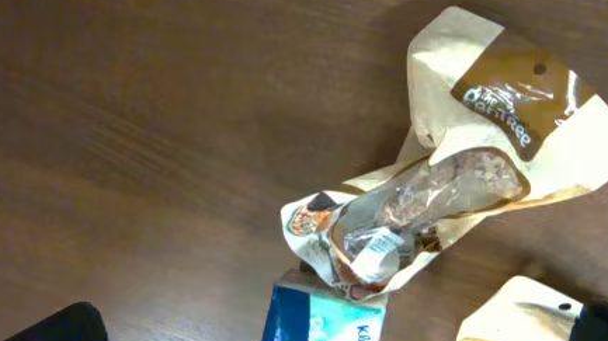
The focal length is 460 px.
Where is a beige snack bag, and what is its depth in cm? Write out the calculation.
Pixel: (527, 139)
Edge pixels: (337, 287), (561, 63)
Size in pixels = √((561 - 337)² + (287 - 63)²) = 317 px
Actual size ≈ 19.9 cm
Distance = focal length · actual size / size in pixels = 460 · 19.9 / 317 = 28.9 cm
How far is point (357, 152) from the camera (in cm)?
34.0
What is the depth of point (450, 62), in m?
0.29
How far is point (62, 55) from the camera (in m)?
0.38
